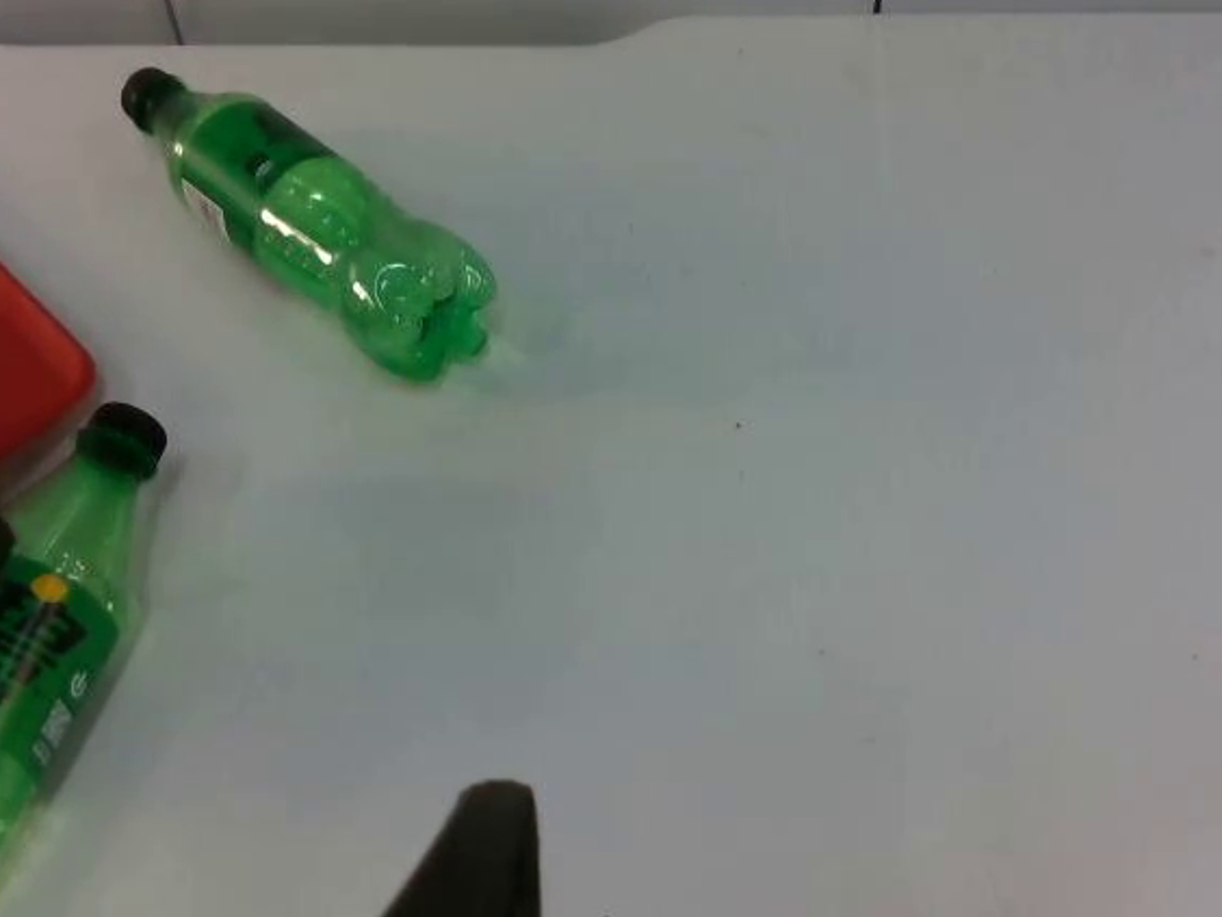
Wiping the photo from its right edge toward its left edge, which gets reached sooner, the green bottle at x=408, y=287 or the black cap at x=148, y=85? The green bottle
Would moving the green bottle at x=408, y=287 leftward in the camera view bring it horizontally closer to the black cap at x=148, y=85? Yes
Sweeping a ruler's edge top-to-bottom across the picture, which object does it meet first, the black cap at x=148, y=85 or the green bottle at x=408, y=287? The black cap
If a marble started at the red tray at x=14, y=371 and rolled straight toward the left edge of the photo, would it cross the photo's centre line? No
